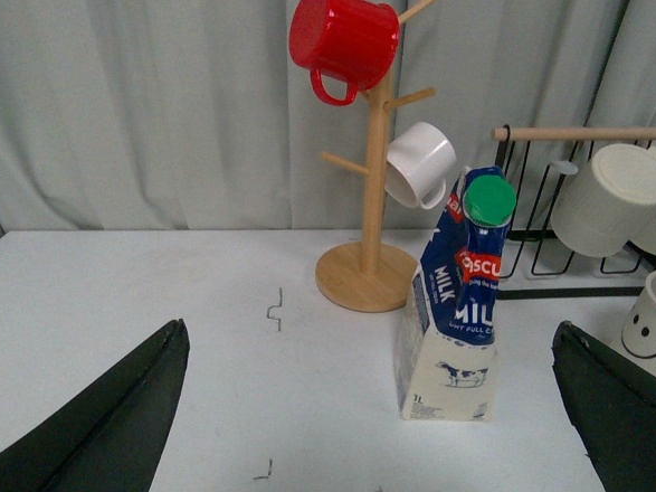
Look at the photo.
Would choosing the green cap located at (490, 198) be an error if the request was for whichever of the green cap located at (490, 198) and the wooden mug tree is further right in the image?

no

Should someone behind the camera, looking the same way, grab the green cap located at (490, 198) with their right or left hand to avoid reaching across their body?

right

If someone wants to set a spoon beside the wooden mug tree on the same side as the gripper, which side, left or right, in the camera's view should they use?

left

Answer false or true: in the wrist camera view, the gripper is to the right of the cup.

false

